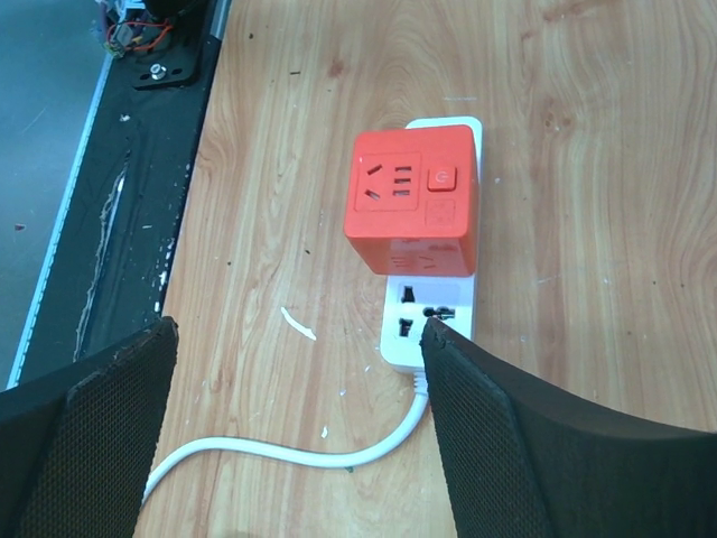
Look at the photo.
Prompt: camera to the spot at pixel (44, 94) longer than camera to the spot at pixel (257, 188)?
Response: yep

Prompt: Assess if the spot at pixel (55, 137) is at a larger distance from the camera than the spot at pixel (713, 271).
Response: yep

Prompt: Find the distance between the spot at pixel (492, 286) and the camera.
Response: about 30.0 cm

